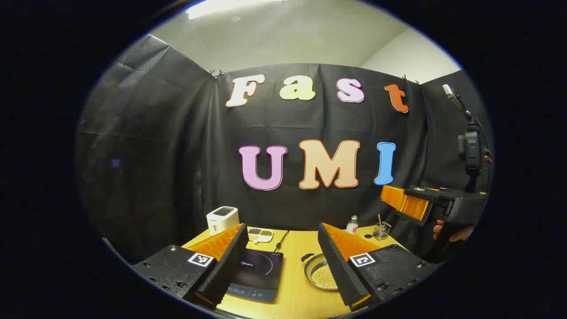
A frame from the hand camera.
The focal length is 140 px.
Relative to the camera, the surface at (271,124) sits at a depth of seventy-nine centimetres.
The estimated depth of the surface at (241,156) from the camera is eighty-one centimetres.
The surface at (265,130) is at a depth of seventy-nine centimetres.
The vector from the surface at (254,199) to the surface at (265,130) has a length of forty-six centimetres.
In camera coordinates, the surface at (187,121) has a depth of seventy centimetres.
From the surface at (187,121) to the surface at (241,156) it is forty-five centimetres.
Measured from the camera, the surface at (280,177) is seventy-eight centimetres away.
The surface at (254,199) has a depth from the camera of seventy-nine centimetres.
